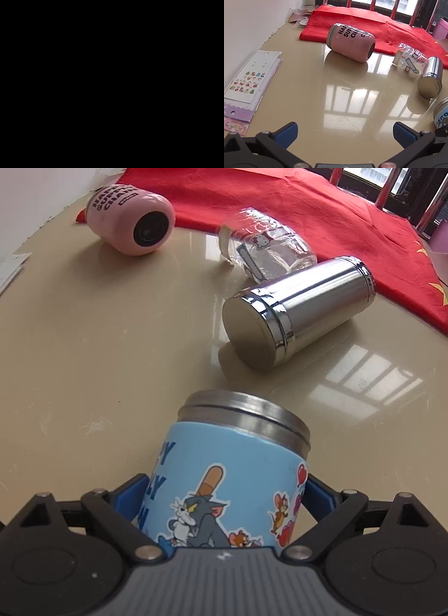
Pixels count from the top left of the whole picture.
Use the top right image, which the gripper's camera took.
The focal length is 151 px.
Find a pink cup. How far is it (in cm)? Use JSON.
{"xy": [350, 43], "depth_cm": 34.7}
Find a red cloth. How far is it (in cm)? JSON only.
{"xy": [366, 22], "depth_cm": 54.8}
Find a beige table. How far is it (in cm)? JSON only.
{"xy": [326, 93], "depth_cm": 29.3}
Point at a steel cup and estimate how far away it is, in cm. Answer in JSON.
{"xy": [431, 80], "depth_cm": 30.4}
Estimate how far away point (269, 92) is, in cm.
26.8
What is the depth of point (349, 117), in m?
0.26
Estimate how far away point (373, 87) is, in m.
0.33
